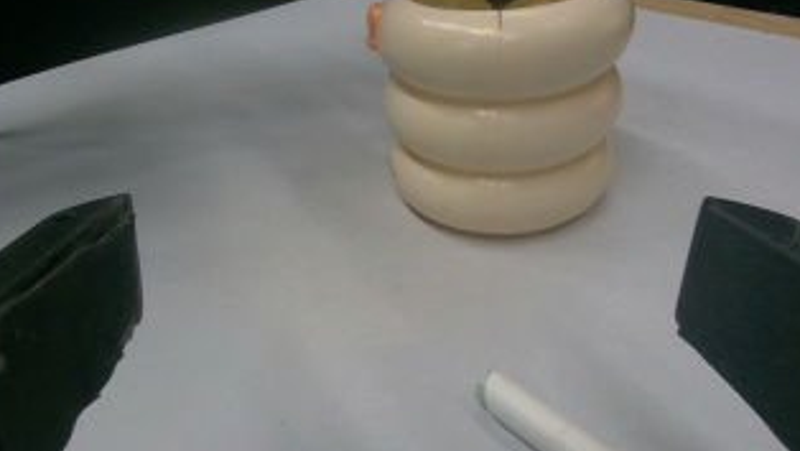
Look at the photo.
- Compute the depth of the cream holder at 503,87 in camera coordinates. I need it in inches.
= 7.9
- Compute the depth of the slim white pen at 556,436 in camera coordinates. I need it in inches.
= 6.1
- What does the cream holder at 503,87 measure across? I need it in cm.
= 9.2
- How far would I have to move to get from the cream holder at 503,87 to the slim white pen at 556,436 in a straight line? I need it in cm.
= 11.5
